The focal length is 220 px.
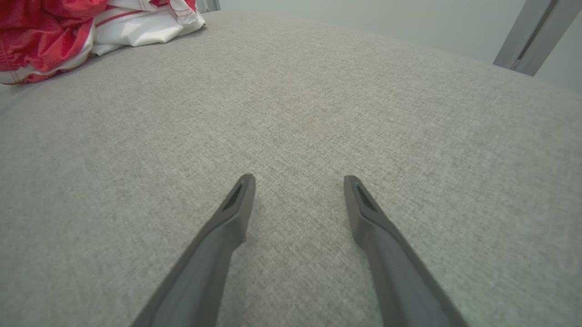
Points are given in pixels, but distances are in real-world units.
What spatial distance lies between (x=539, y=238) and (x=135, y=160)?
20.7 cm

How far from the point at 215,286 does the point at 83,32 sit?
33.5cm

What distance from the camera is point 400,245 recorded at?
0.068 m

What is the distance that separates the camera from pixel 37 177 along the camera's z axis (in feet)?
0.470

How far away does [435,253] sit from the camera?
0.087m

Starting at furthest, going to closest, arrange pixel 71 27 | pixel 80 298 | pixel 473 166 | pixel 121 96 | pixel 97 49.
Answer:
pixel 97 49 → pixel 71 27 → pixel 121 96 → pixel 473 166 → pixel 80 298

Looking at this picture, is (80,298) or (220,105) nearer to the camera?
(80,298)

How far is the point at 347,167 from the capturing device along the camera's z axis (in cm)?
11.9

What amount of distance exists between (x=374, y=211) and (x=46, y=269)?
15.2cm

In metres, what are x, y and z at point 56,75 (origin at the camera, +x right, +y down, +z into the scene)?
(-0.274, -0.102, 0.253)

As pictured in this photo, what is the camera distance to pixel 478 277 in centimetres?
8.0

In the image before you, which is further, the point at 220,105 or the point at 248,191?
the point at 220,105

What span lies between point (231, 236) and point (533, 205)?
13.1 cm

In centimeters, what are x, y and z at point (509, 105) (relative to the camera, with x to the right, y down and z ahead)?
(15.3, -4.0, 15.1)

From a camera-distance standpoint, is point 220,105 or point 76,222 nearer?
point 76,222

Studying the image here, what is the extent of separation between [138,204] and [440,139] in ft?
0.558

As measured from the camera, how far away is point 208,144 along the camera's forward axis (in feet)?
0.464

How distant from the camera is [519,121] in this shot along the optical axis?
0.452ft

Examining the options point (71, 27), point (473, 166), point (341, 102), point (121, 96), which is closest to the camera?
point (473, 166)

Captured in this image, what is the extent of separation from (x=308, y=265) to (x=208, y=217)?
52 millimetres

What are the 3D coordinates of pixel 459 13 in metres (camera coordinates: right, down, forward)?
(0.330, -0.290, 0.425)

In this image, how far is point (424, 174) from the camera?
0.113 metres

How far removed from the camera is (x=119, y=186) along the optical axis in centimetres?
12.8
